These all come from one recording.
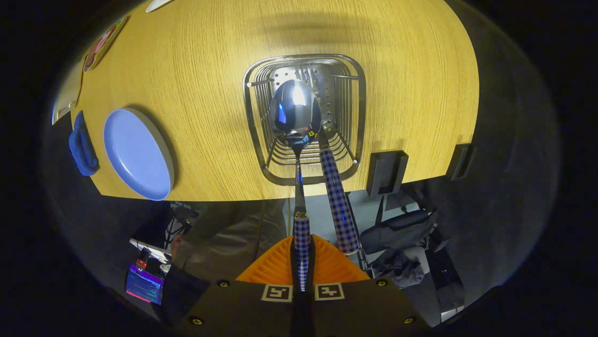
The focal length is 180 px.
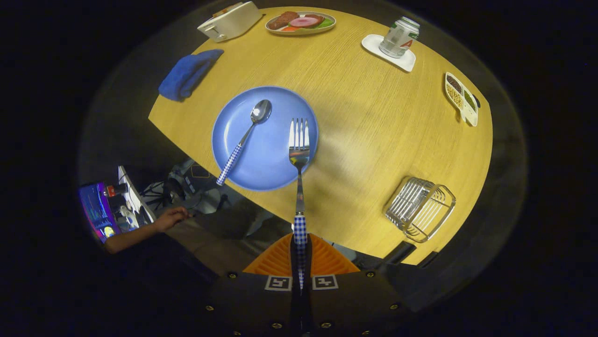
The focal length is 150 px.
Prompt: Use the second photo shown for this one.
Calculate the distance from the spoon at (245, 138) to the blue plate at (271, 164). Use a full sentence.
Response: Measured in 3D, the distance from the spoon at (245, 138) to the blue plate at (271, 164) is 7.5cm.

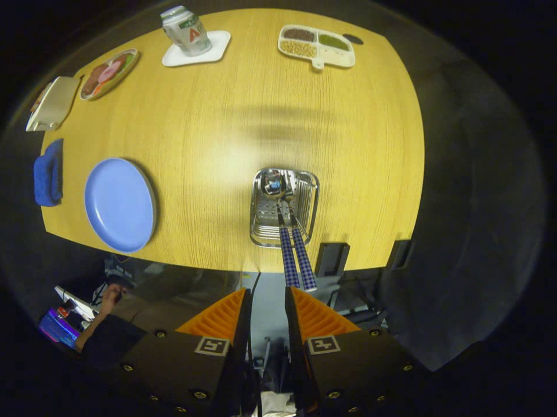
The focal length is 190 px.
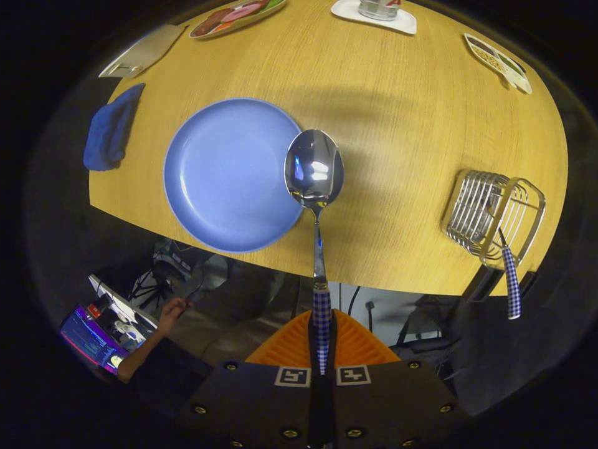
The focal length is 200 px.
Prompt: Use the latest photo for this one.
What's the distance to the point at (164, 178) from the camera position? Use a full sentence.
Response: The estimated depth of the point at (164, 178) from the camera is 23.5cm.

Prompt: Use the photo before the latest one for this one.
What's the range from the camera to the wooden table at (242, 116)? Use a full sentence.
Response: The distance from the camera to the wooden table at (242, 116) is 26.8cm.

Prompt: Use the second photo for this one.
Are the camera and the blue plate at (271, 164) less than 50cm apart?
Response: yep

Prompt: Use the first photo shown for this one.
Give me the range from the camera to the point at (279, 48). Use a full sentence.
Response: The depth at the point at (279, 48) is 15.0cm.

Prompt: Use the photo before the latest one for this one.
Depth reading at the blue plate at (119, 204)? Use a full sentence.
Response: The estimated depth of the blue plate at (119, 204) from the camera is 28.6cm.

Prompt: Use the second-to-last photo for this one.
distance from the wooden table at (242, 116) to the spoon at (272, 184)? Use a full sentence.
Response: The real-world distance between the wooden table at (242, 116) and the spoon at (272, 184) is approximately 13.9cm.

